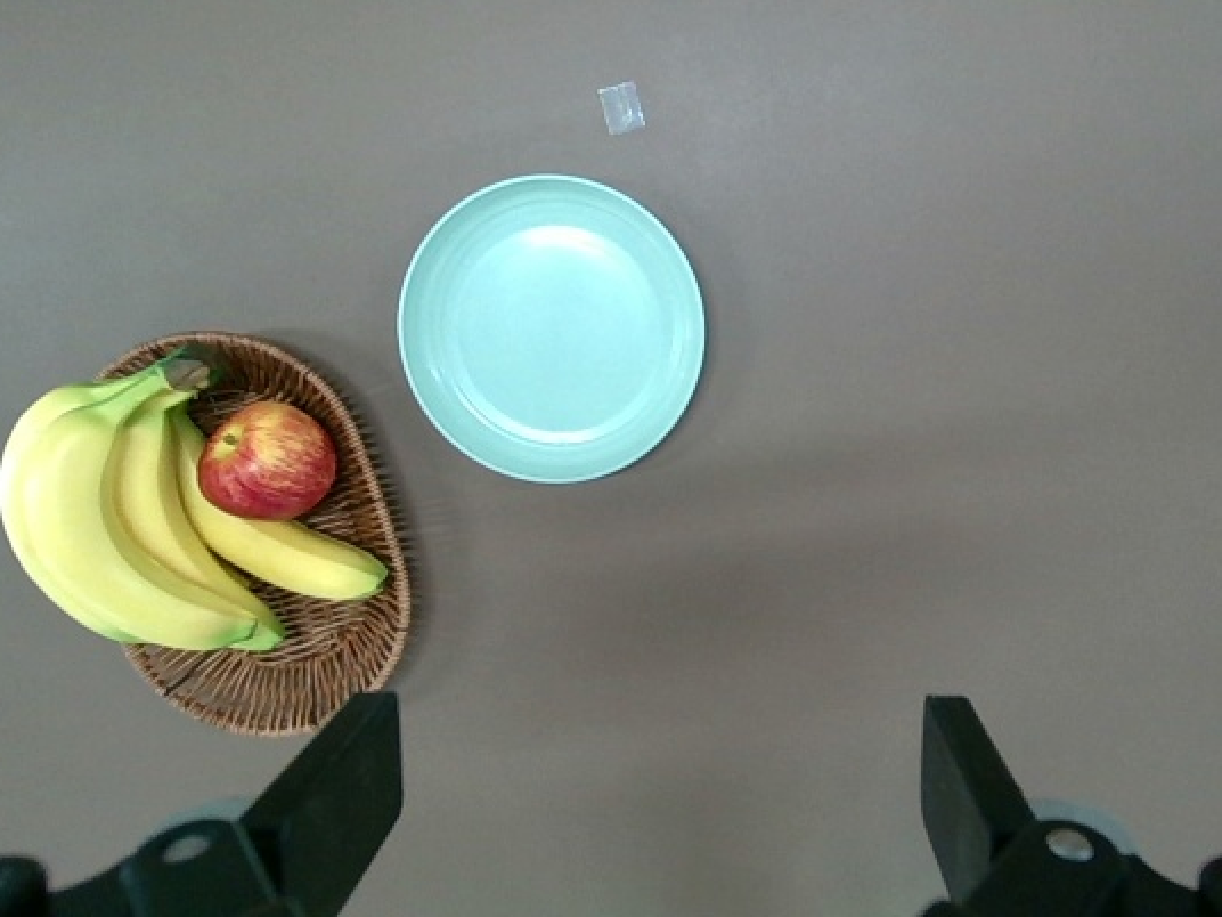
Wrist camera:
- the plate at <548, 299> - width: 19.6 cm
